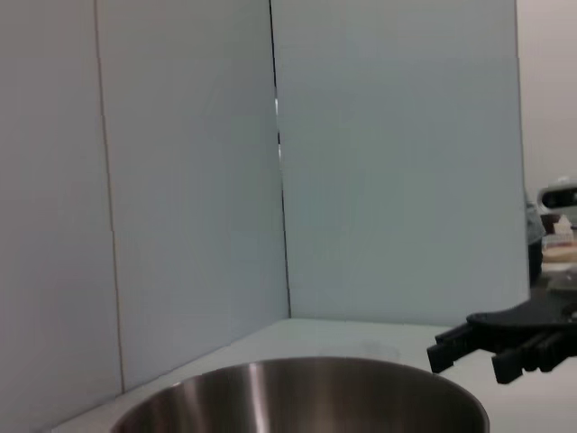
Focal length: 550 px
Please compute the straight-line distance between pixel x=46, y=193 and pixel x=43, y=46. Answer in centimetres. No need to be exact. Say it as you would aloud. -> fifteen centimetres
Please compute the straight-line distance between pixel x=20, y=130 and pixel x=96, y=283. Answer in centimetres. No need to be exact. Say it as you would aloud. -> eighteen centimetres
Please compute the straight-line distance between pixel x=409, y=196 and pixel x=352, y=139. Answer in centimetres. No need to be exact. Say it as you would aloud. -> thirteen centimetres
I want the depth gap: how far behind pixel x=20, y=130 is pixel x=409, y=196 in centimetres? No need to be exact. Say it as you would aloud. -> thirty-two centimetres
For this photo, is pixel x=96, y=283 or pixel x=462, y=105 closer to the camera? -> pixel x=96, y=283
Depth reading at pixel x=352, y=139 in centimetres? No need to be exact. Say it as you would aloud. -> ninety centimetres
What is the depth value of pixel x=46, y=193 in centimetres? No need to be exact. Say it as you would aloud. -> fifty-seven centimetres
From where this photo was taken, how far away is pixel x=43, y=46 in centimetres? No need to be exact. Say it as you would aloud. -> fifty-seven centimetres
